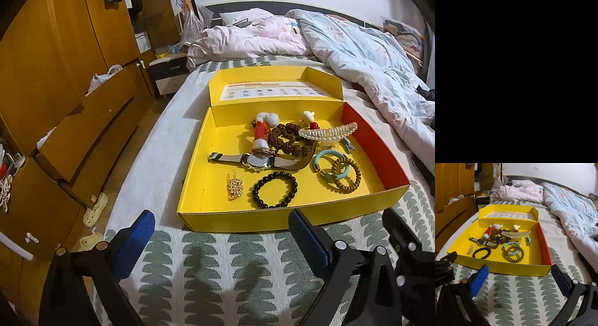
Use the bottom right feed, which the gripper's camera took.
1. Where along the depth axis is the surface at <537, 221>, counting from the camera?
It's roughly 14.2 inches from the lens.
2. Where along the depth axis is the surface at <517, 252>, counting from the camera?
It's roughly 9.7 inches from the lens.
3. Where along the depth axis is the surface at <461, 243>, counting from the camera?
It's roughly 10.3 inches from the lens.
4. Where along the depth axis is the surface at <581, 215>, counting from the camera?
It's roughly 21.4 inches from the lens.
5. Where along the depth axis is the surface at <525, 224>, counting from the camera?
It's roughly 14.6 inches from the lens.
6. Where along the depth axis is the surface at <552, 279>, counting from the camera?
It's roughly 7.7 inches from the lens.
